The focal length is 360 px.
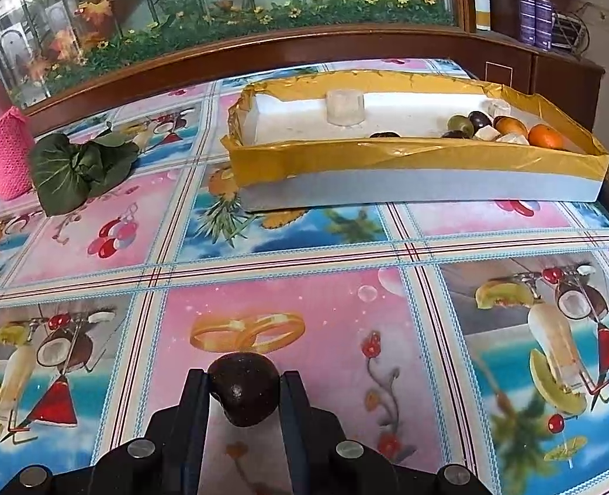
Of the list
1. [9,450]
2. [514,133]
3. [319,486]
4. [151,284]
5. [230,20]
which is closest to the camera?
[319,486]

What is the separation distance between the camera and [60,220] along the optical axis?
0.876 ft

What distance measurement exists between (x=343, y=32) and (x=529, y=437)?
1172mm

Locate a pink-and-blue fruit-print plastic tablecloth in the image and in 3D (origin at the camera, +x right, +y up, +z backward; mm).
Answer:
(304, 258), at (0, -6, -198)

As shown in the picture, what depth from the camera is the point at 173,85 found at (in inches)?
41.50

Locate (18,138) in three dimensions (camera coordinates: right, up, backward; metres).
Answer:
(-0.322, 0.141, -0.306)

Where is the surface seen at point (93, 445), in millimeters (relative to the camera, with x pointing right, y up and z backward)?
(-90, -87, -120)

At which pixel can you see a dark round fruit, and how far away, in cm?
(245, 396), 11.4 cm

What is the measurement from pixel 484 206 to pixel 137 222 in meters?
0.247

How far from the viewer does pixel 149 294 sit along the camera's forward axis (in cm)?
18.6

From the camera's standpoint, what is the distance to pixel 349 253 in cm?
19.9

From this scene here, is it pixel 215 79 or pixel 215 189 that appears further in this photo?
pixel 215 79

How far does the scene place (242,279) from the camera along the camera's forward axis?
189 millimetres

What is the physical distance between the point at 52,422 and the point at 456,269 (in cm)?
22.3

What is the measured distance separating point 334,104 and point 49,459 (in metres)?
0.343

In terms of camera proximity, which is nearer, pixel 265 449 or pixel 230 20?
pixel 265 449

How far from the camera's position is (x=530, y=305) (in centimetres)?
16.1

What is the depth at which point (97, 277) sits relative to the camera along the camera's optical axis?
202 mm

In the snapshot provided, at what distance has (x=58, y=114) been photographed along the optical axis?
103.1 centimetres

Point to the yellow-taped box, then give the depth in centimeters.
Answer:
(409, 164), 20.5 centimeters
